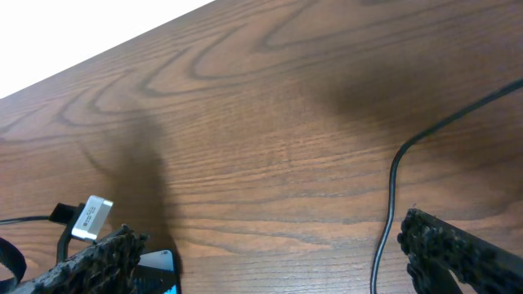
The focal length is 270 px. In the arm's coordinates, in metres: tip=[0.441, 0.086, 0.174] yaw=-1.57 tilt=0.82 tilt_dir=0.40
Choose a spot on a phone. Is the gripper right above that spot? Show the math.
Phone: pixel (158, 260)
Going straight down, the gripper lands at: (331, 236)
Gap right in the image ≈ -0.197 m
Gap up in the image ≈ -0.029 m
Image right, in the arm's axes = (cos(yaw), sin(yaw)) = (cos(-1.57), sin(-1.57)) = (0.001, -1.000)
Image up, in the arm's axes = (-sin(yaw), cos(yaw)) = (1.000, 0.001)
Move = gap right × image right + gap up × image up = -0.197 × (0.001, -1.000) + (-0.029) × (1.000, 0.001) = (-0.029, 0.197) m
Target = tip + move = (0.441, 0.086) + (-0.029, 0.197) = (0.412, 0.283) m
Distance to move = √((-0.029)² + 0.197²) = 0.199 m
Lined up (within 0.02 m)? 0.199 ≥ 0.02, so no
